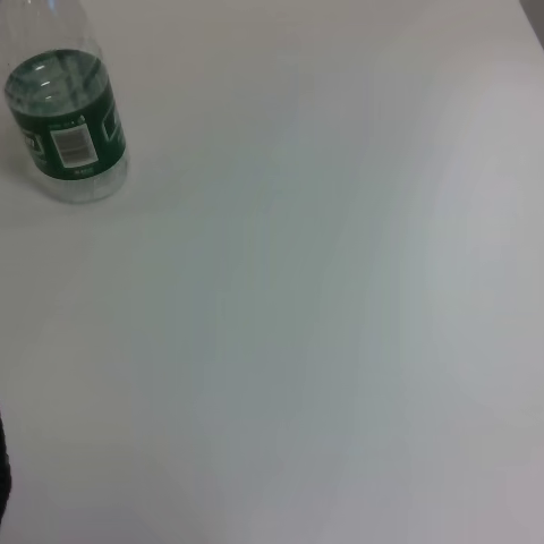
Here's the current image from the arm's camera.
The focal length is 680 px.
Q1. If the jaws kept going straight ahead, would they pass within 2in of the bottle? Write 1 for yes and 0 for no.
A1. 0

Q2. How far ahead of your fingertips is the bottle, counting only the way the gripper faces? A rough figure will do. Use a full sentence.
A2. Along the gripper's pointing direction, the bottle lies ahead of the fingertips by 12in.

